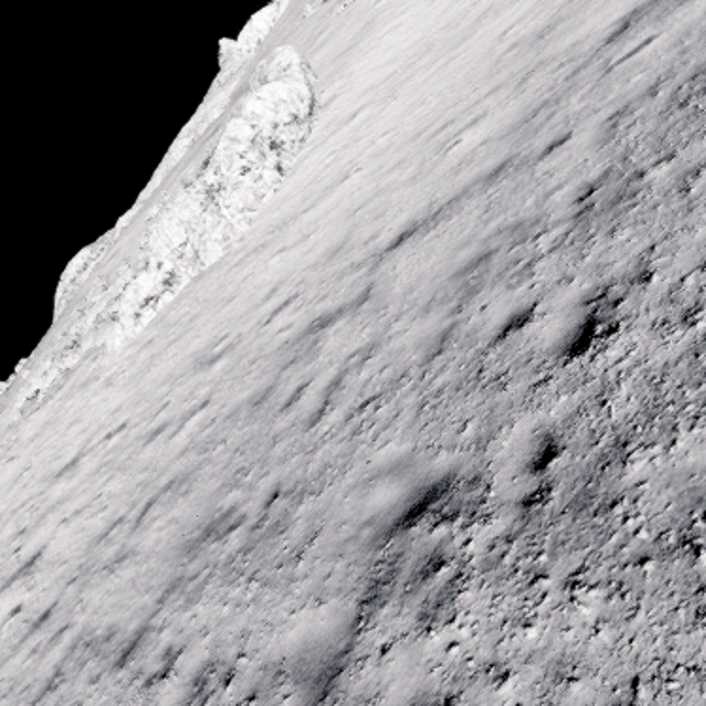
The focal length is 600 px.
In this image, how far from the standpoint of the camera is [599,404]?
5598mm

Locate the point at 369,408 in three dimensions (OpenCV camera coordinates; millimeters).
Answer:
(162, 665, 8301)

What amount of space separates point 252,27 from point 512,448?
4169 centimetres

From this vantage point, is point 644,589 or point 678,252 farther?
point 678,252

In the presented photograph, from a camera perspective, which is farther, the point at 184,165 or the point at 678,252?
the point at 184,165

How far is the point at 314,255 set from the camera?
46.4 ft

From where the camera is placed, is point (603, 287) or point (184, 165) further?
point (184, 165)

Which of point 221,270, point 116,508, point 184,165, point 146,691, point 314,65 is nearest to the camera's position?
point 146,691

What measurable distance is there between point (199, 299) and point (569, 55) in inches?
466

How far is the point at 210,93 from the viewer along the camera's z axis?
39.0m

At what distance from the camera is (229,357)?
1363cm

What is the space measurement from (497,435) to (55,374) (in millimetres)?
20728

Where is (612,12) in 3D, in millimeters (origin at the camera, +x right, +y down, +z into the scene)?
(5292, -7030, 12024)

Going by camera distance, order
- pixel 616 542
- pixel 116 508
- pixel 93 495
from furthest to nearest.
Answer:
pixel 93 495
pixel 116 508
pixel 616 542

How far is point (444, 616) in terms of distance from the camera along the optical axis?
527cm

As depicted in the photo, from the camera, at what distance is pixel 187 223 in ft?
63.3

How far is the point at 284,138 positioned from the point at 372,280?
10962 mm

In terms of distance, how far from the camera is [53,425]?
778 inches

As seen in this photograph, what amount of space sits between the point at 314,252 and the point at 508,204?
19.5 feet

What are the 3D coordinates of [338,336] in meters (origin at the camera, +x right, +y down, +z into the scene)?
(-0.29, -0.35, 10.48)

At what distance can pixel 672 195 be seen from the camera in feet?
22.4

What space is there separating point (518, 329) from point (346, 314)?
433cm

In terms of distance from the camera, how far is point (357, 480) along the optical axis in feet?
24.2
